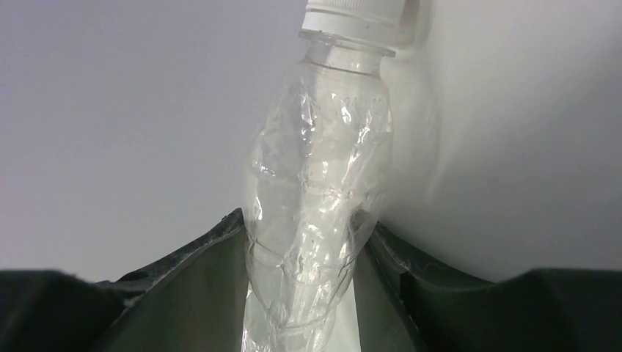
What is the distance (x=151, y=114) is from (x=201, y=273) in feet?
0.508

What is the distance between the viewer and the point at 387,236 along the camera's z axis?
105mm

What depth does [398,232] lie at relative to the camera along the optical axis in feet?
0.416

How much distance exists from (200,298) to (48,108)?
175 mm

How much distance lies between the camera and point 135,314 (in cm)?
4.8

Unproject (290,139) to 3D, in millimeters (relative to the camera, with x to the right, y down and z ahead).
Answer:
(-6, -11, 100)

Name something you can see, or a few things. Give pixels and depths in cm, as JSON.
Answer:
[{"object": "crumpled bottle", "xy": [315, 213], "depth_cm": 10.2}]

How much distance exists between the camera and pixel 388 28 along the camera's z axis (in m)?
0.095

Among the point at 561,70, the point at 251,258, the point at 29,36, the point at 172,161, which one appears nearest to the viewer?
the point at 561,70

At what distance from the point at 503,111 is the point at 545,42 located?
16mm

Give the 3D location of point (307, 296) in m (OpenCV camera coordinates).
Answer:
(0.000, 0.041, 0.108)

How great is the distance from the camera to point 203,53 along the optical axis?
7.10 inches

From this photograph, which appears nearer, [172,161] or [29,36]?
[29,36]

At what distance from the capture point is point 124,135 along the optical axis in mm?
202

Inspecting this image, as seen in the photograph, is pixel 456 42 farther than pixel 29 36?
No

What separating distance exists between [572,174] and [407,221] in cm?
6.3

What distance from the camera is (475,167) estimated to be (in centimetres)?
8.4

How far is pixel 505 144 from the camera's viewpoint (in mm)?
75
